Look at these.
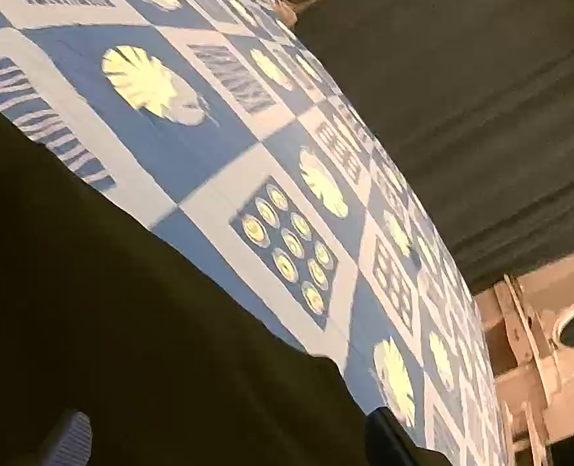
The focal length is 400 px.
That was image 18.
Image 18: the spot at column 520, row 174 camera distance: 280 centimeters
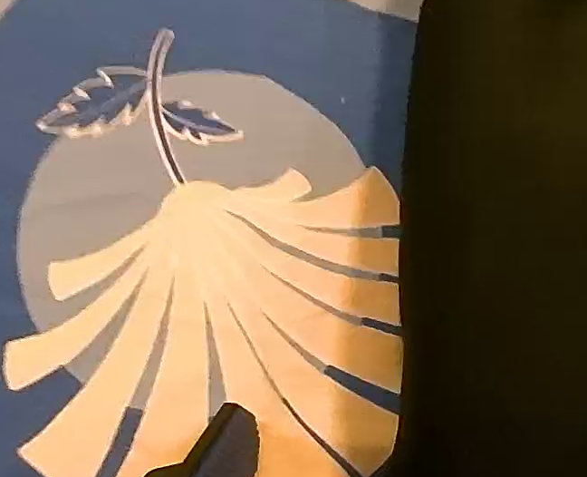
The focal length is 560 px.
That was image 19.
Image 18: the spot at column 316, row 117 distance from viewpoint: 89 centimeters
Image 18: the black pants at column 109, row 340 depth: 18 centimeters
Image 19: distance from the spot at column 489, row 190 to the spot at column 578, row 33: 8 centimeters
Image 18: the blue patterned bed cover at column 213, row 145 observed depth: 42 centimeters
